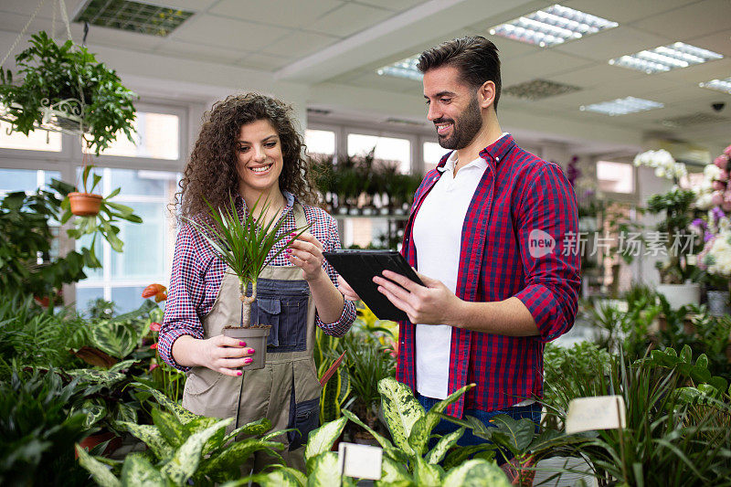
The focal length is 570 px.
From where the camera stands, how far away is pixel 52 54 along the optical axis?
2.79 m

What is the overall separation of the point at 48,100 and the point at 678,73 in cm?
653

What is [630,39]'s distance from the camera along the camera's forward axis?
545 cm

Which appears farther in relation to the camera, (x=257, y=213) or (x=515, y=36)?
(x=515, y=36)

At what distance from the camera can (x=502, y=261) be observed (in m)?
1.43

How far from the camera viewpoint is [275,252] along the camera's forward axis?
164cm

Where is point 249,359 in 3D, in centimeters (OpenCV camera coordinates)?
(-26, 26, 128)

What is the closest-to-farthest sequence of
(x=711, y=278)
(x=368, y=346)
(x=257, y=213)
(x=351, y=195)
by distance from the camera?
(x=257, y=213), (x=368, y=346), (x=711, y=278), (x=351, y=195)

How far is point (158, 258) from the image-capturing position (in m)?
7.11

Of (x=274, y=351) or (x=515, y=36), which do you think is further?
(x=515, y=36)

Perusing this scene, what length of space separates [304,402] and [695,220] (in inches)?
161

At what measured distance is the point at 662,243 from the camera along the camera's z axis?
478 cm

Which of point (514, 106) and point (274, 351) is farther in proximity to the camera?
point (514, 106)

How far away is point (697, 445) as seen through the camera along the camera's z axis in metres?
1.10

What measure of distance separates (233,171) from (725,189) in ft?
11.2

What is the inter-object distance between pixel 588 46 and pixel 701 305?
2805mm

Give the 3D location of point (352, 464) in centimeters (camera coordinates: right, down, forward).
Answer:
(-2, 35, 90)

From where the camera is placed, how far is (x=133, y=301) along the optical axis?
22.6 ft

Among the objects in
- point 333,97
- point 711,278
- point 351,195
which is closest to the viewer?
point 711,278

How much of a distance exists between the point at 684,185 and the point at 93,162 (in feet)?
35.7

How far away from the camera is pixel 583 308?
17.5 ft

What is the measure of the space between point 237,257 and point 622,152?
10.6m

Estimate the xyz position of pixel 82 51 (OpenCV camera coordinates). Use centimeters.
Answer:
(-144, -98, 289)
